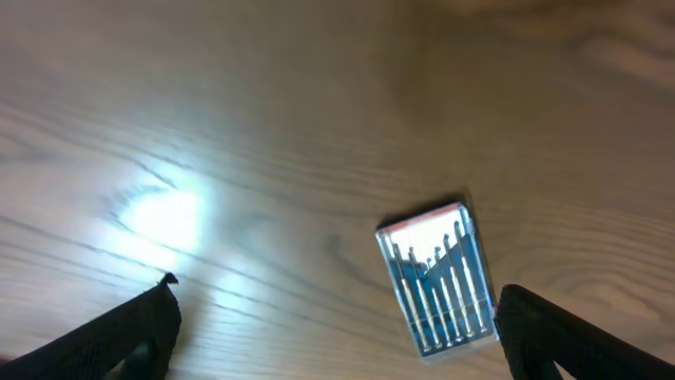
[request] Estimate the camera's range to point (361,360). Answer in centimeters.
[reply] Approx. 30.6 centimeters
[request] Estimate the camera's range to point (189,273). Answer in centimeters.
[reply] Approx. 27.5 centimeters
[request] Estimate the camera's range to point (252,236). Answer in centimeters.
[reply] Approx. 26.8 centimeters
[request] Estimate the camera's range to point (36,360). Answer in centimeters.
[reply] Approx. 5.6 centimeters
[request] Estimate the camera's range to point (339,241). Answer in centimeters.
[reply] Approx. 27.2 centimeters
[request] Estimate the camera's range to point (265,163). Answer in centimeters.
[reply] Approx. 25.2 centimeters
